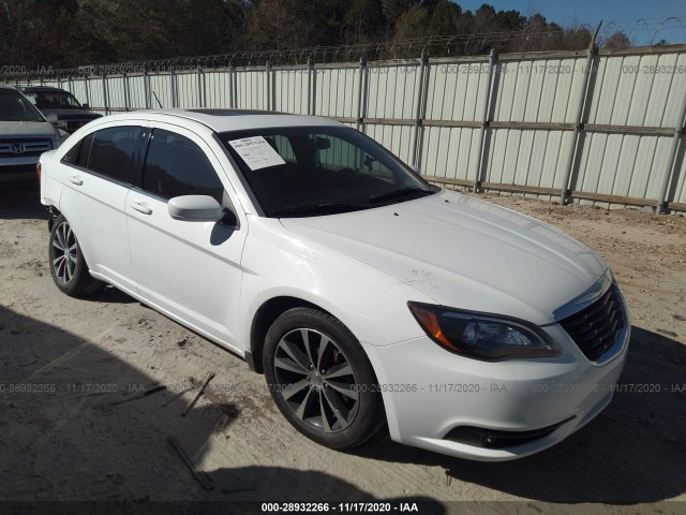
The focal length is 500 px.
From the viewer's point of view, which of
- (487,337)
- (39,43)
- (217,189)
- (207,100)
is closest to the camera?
(487,337)

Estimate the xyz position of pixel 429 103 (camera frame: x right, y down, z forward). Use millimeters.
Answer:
(1826, -3255, 10664)

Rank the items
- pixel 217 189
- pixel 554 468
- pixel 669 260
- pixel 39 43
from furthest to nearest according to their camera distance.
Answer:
pixel 39 43, pixel 669 260, pixel 217 189, pixel 554 468

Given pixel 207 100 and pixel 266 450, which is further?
pixel 207 100

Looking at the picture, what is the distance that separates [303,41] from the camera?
37.4 m

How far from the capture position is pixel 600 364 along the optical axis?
2.37 metres

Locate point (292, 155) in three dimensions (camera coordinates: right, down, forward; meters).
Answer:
(-0.34, -0.68, 3.36)

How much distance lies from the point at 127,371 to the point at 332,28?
44070mm

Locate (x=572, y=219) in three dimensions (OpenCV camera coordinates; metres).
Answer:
(3.75, -0.62, 8.22)

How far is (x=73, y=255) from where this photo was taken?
4438mm

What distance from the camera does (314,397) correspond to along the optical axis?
2.71 m

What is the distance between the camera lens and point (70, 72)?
72.6 ft

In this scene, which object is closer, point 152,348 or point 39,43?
point 152,348

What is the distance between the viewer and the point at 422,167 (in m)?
11.1

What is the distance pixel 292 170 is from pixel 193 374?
153 centimetres

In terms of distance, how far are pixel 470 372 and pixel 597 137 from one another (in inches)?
322

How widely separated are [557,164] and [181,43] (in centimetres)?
3558

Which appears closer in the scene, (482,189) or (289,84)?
(482,189)

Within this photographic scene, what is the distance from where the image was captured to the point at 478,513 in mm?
2330

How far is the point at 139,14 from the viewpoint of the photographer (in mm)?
36406

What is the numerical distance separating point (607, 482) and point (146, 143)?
357 centimetres

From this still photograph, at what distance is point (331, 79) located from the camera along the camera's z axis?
12117mm

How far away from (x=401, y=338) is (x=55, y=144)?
8010 millimetres
